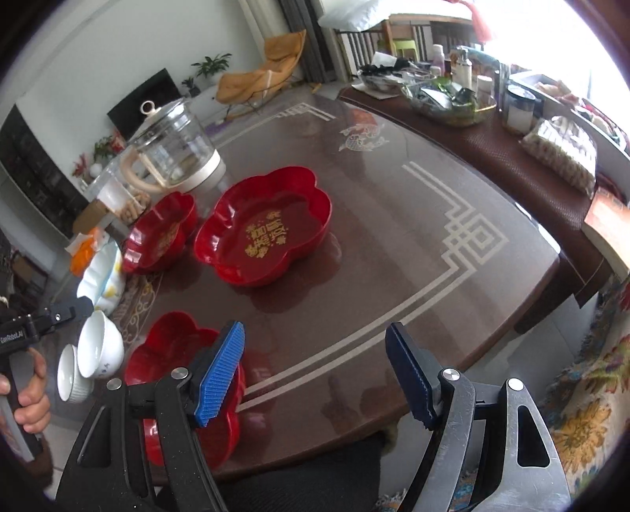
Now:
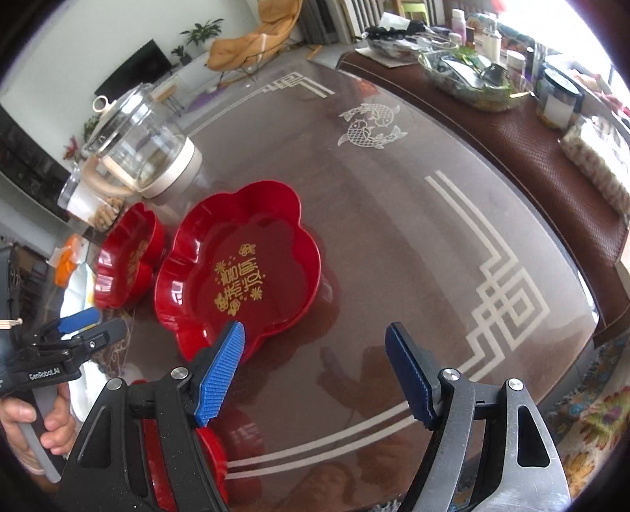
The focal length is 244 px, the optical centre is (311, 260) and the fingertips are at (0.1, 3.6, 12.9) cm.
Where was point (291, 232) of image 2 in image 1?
[308, 200]
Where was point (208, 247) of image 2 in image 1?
[240, 217]
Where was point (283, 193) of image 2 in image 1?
[303, 173]
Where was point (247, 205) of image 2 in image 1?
[273, 185]
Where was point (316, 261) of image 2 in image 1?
[328, 210]
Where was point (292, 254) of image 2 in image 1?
[309, 211]
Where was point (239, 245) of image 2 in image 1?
[267, 213]
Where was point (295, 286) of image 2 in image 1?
[312, 229]
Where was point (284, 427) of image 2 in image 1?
[301, 340]
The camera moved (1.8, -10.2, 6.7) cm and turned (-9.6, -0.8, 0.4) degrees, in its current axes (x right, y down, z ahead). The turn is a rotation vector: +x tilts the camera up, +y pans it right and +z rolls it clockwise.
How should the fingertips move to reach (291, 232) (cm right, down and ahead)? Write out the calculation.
In image 1: (308, 200)
Lens distortion: small
With the camera's turn undone = (308, 200) rotated by (9.6, 0.8, -0.4) degrees = (311, 154)
Disparity in y = 154 - 232 = -78 px
Pixels from centre = 154 - 260 = -106 px
Depth = (focal length * move down - pixels from centre * move ahead) / disparity = (244 * (-10.2) - (-106) * 6.7) / (-78) = (-2488.8 - (-710.2)) / (-78) = -1778.6 / (-78) = 22.8 cm
Right of the camera = (x - centre x) * depth / focal length = (291 - 311) * 22.8 / 244 = -1.9 cm
Down from the camera = (y - centre y) * depth / focal length = (232 - 260) * 22.8 / 244 = -2.6 cm
From the fingertips = (right, down, depth) - fingertips = (-1.9, -2.6, 22.8) - (0.1, 3.6, 12.9) = (-2.0, -6.2, 9.9) cm
Would the fingertips close on that exact spot? no
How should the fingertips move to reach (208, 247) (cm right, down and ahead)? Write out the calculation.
In image 1: (240, 217)
Lens distortion: small
With the camera's turn undone = (240, 217) rotated by (9.6, 0.8, -0.4) degrees = (240, 174)
Disparity in y = 174 - 247 = -73 px
Pixels from centre = 174 - 260 = -86 px
Depth = (focal length * move down - pixels from centre * move ahead) / disparity = (244 * (-10.2) - (-86) * 6.7) / (-73) = (-2488.8 - (-576.2)) / (-73) = -1912.6 / (-73) = 26.2 cm
Right of the camera ~ -11.8 cm
Down from the camera ~ -1.4 cm
From the fingertips = (right, down, depth) - fingertips = (-11.8, -1.4, 26.2) - (0.1, 3.6, 12.9) = (-11.9, -5.0, 13.3) cm
Would the fingertips close on that exact spot? no
